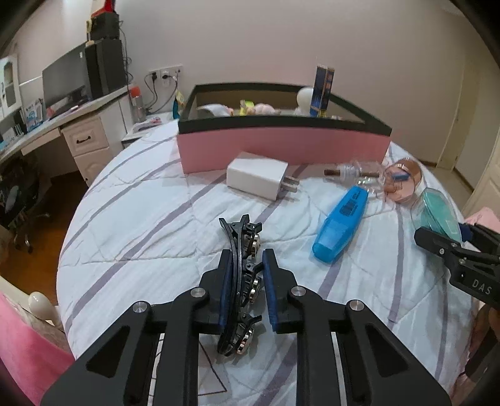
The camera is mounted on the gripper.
Input: In 'from the camera, the white plug adapter seen at [252, 174] is on the ___ of the blue tube seen at [339, 227]', which option is incorrect, left or right?
Output: right
Input: Does hugging the right side of the frame give more or less clearance from the blue tube seen at [339, 227] than hugging the left side?
Output: less
